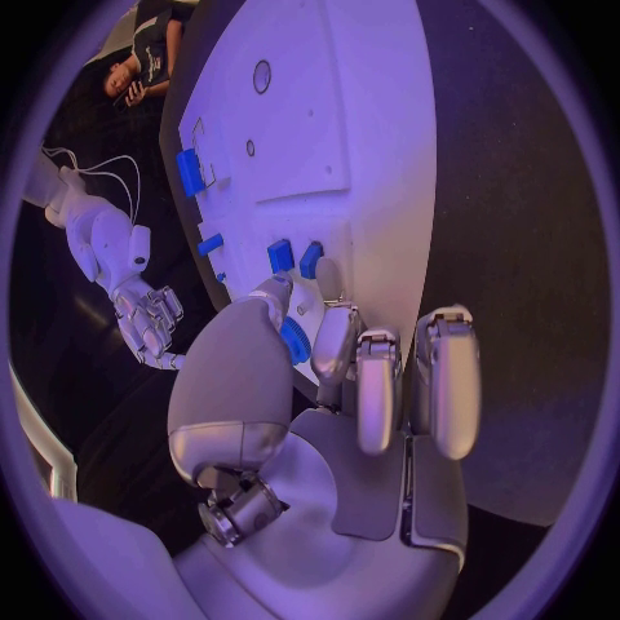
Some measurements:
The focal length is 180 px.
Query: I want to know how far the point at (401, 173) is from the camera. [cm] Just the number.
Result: 7.8
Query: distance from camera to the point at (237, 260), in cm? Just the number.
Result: 24.5
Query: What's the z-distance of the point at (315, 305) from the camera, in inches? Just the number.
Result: 6.9
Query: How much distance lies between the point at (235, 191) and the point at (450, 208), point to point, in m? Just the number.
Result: 0.208
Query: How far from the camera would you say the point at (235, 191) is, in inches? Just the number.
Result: 7.0
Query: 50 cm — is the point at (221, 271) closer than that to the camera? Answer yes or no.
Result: yes
